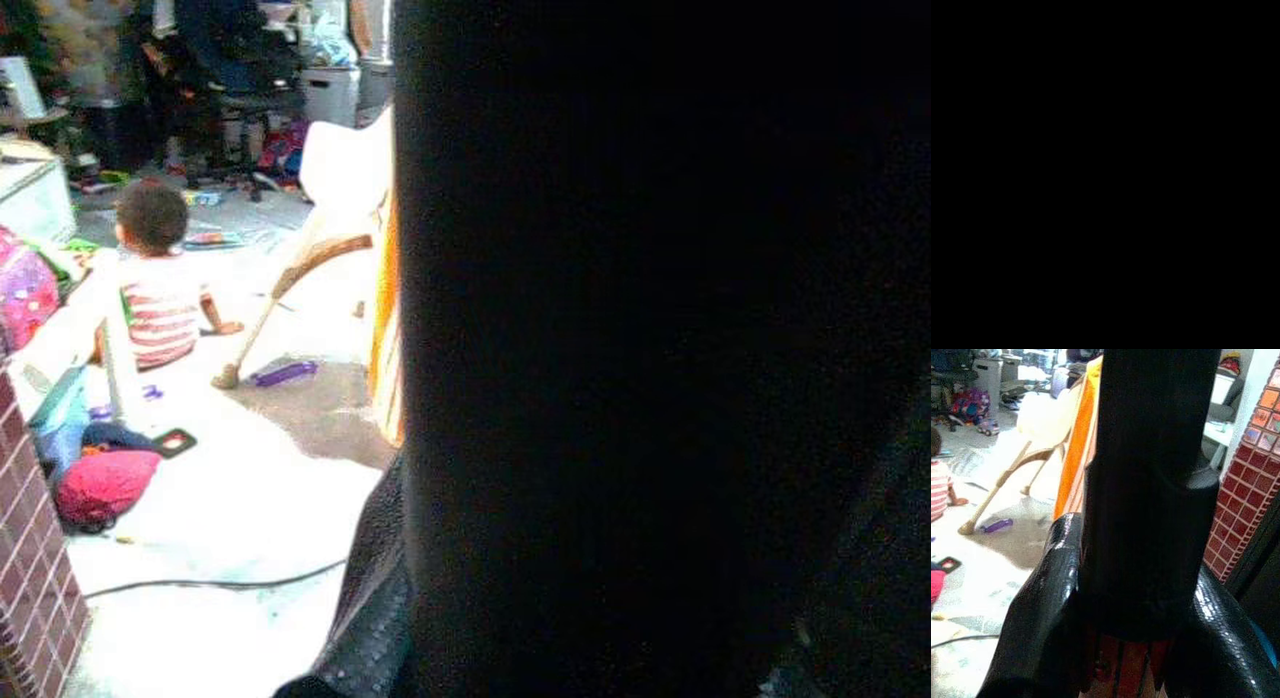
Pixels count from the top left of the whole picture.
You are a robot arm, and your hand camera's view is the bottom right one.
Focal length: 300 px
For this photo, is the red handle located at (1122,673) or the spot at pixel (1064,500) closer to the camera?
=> Looks like the red handle located at (1122,673).
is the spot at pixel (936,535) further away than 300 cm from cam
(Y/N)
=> N.
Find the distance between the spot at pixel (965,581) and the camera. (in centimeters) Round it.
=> I'd say 107 cm.
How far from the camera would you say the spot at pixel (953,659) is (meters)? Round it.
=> The camera is 0.83 m from the spot at pixel (953,659).
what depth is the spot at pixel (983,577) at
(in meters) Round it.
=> The depth is 1.11 m.
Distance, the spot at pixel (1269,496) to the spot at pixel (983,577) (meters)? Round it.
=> That's roughly 0.99 m.
